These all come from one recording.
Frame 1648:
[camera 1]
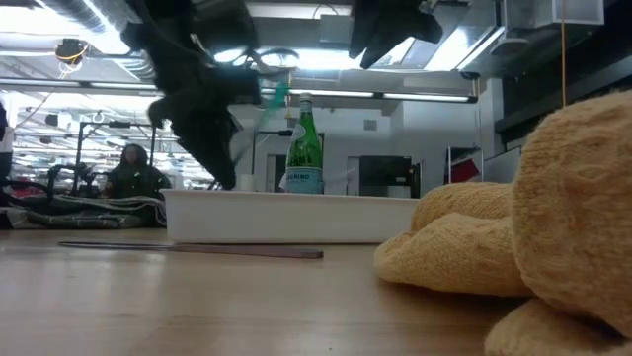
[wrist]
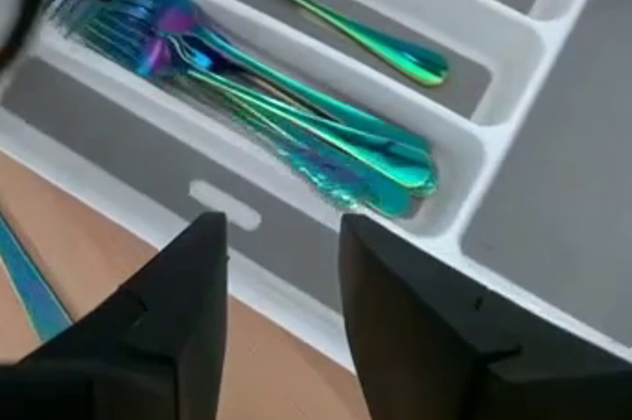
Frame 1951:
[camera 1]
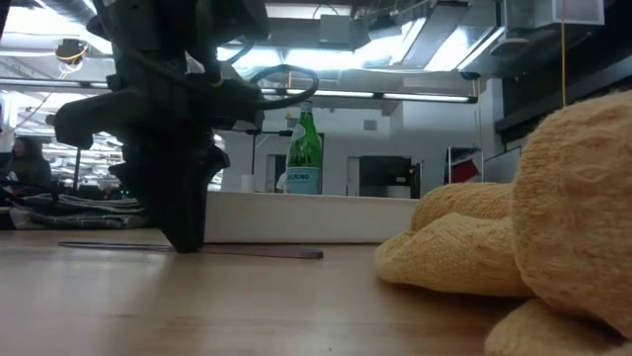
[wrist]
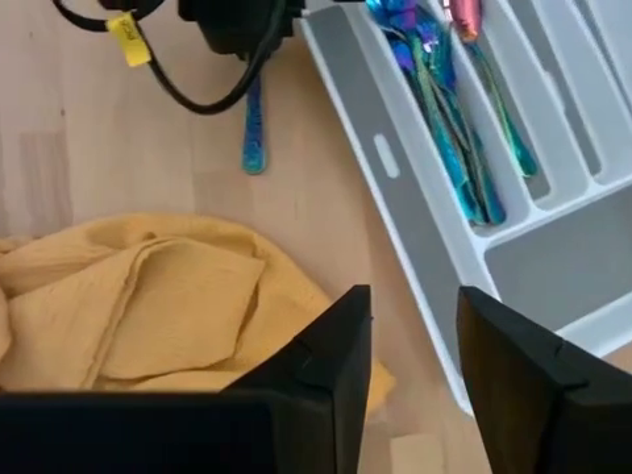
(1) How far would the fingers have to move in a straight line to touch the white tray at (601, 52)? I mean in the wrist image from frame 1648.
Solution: 28.9 centimeters
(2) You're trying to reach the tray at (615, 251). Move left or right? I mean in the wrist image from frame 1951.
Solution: right
